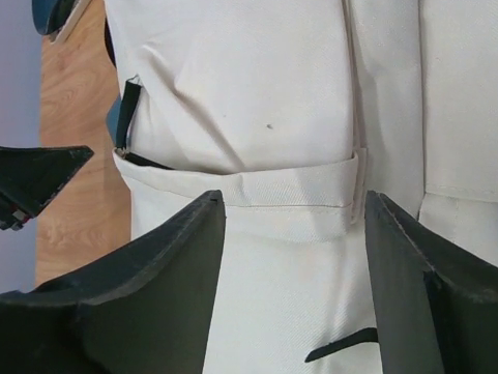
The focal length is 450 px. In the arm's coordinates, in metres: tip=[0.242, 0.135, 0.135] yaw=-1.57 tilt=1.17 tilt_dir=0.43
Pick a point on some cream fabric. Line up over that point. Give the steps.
Cream fabric: pixel (326, 28)
Where the gripper would land: (448, 200)
Error right in the picture ~ -0.014 m
Error up in the picture ~ 0.076 m
Picture right, in the arm's axes = (cos(yaw), sin(yaw)) = (cos(-1.57), sin(-1.57)) = (0.001, -1.000)
Picture up, in the arm's axes = (-sin(yaw), cos(yaw)) = (1.000, 0.001)
Move = error right * picture right + error up * picture up = -0.014 * (0.001, -1.000) + 0.076 * (1.000, 0.001) = (0.076, 0.014) m
New position = tip + move = (0.242, 0.135) + (0.076, 0.014) = (0.318, 0.149) m
Length of the move = sqrt(0.076**2 + 0.014**2) = 0.077 m
Lined up before moving (within 0.02 m)? 0.077 >= 0.02, so no
